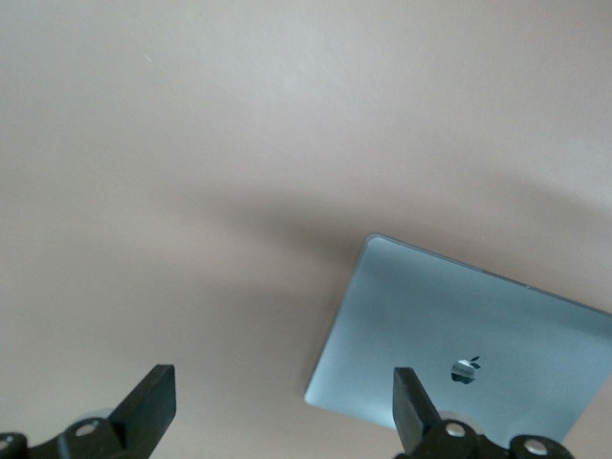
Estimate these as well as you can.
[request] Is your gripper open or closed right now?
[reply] Your gripper is open, with a wide gap between its two fingers.
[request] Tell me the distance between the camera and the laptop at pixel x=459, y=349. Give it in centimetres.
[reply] 40.1 cm
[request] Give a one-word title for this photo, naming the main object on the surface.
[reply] Laptop
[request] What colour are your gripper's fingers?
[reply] Black
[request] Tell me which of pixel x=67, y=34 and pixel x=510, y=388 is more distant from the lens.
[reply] Pixel x=510, y=388
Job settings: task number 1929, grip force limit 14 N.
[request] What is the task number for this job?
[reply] The task number for this job is 1929.
